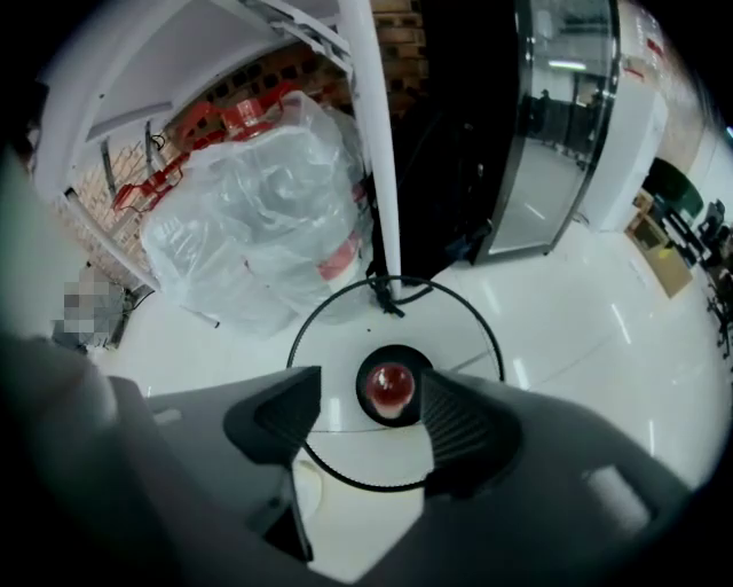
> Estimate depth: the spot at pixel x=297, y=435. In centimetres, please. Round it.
7 cm.
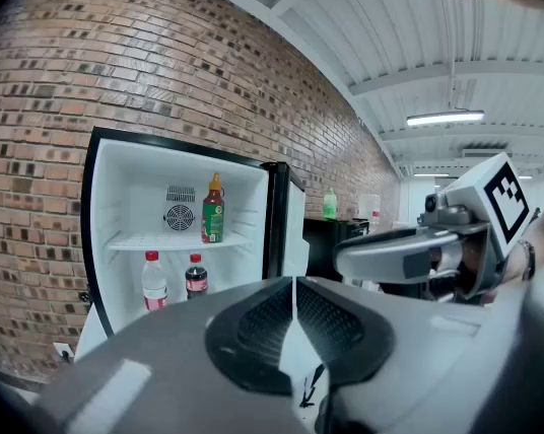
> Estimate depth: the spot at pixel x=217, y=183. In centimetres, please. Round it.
38 cm.
